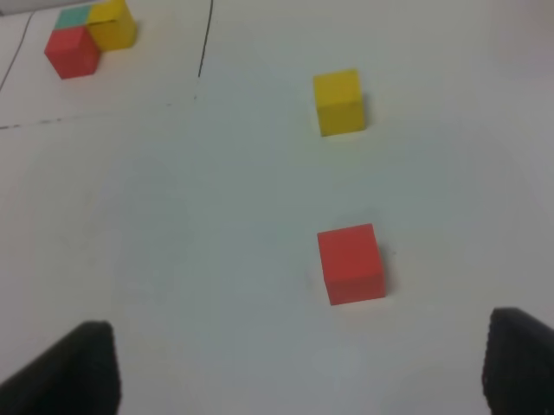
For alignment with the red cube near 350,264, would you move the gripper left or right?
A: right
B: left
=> A
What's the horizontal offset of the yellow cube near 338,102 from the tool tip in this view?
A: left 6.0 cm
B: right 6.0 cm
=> B
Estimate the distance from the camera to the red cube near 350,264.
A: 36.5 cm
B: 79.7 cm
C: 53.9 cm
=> A
